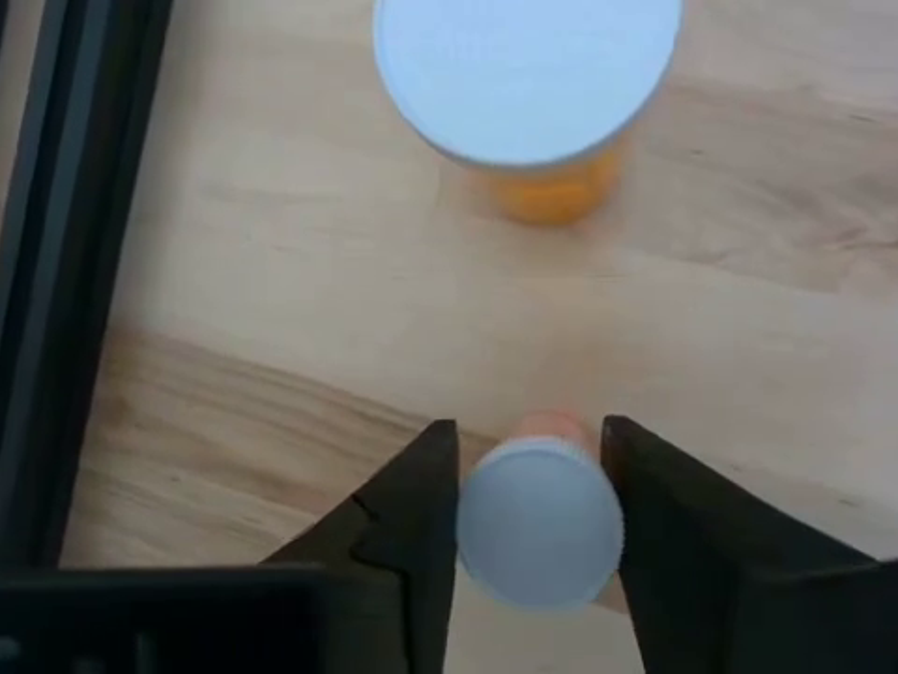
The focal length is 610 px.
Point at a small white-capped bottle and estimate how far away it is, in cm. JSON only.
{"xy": [539, 525], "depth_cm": 8.7}
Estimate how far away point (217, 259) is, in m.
0.175
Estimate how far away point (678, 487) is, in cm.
7.6
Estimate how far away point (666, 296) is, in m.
0.152
